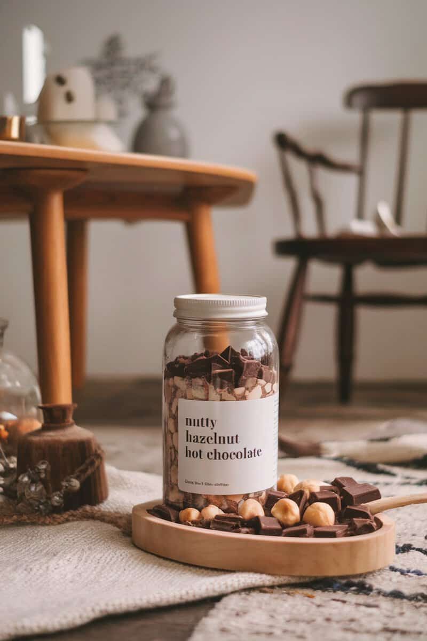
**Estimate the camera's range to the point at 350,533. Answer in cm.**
86.7

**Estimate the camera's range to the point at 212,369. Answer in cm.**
89.8

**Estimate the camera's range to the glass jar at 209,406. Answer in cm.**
89.7

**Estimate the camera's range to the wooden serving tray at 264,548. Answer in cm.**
84.9

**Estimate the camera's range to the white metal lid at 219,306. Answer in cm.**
90.4

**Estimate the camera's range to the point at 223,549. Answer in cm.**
85.8

